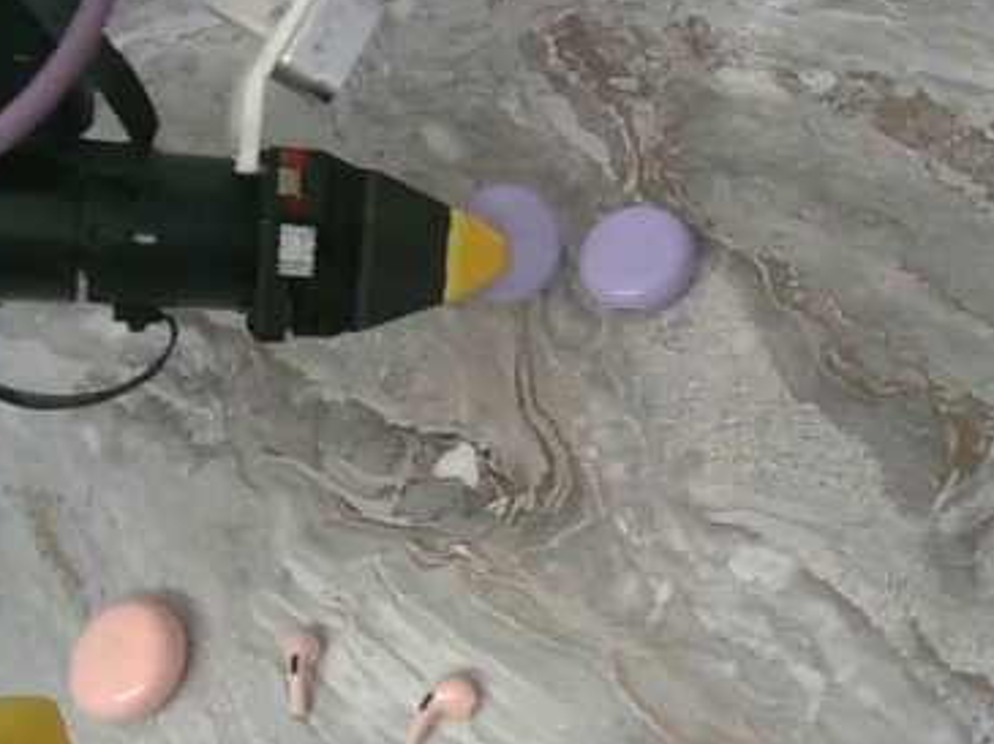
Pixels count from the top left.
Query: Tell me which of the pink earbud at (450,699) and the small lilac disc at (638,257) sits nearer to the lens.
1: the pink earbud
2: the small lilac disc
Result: 1
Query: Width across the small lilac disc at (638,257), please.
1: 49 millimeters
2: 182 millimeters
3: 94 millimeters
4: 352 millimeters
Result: 1
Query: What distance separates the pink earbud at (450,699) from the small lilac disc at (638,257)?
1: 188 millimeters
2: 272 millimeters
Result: 1
